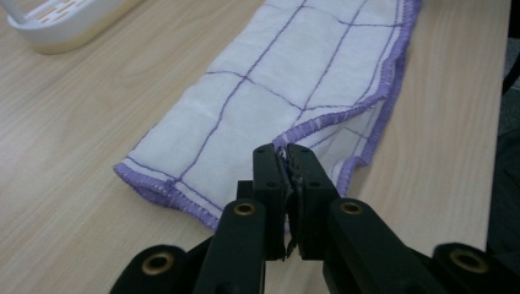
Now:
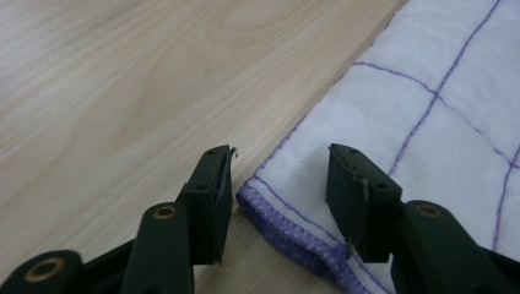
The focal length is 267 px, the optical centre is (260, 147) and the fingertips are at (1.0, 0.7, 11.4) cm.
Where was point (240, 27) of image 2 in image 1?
[133, 74]
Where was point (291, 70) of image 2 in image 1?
[167, 93]
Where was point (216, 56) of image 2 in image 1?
[115, 97]
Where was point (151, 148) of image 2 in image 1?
[69, 164]
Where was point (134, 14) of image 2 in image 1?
[59, 83]
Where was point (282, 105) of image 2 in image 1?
[160, 117]
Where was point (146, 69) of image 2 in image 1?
[67, 115]
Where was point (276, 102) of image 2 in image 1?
[156, 115]
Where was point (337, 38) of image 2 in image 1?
[202, 65]
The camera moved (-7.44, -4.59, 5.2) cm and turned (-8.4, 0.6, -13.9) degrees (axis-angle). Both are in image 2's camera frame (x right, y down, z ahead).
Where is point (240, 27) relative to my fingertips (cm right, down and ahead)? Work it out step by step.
Match in image 1: (133, 74)
Lens distortion: small
Corrected for the turn = (133, 74) rotated by (8.4, -0.6, 13.9) degrees = (149, -2)
Disparity in x = 149 - 240 = -91 px
Pixels from centre = 149 - 260 = -111 px
Depth = (focal length * move right - pixels from centre * move ahead) / disparity = (267 * (-7.44) - (-111) * 5.2) / (-91) = (-1986.48 - (-577.2)) / (-91) = -1409.28 / (-91) = 15.5 cm
Right of the camera = (x - centre x) * depth / focal length = (240 - 260) * 15.5 / 267 = -1.2 cm
Down from the camera = (y - centre y) * depth / focal length = (27 - 147) * 15.5 / 267 = -7.0 cm
Offset = (right, down, depth) - fingertips = (-1.2, -7.0, 15.5) - (1.0, 0.7, 11.4) = (-2.2, -7.7, 4.1) cm
Would closing now pinch that exact spot? no
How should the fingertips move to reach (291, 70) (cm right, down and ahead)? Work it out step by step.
Match in image 1: (167, 93)
Lens distortion: small
Corrected for the turn = (167, 93) rotated by (8.4, -0.6, 13.9) degrees = (181, 28)
Disparity in x = 181 - 291 = -110 px
Pixels from centre = 181 - 260 = -79 px
Depth = (focal length * move right - pixels from centre * move ahead) / disparity = (267 * (-7.44) - (-79) * 5.2) / (-110) = (-1986.48 - (-410.8)) / (-110) = -1575.68 / (-110) = 14.3 cm
Right of the camera = (x - centre x) * depth / focal length = (291 - 260) * 14.3 / 267 = 1.7 cm
Down from the camera = (y - centre y) * depth / focal length = (70 - 147) * 14.3 / 267 = -4.1 cm
Offset = (right, down, depth) - fingertips = (1.7, -4.1, 14.3) - (1.0, 0.7, 11.4) = (0.7, -4.8, 2.9) cm
Would closing now pinch that exact spot? no
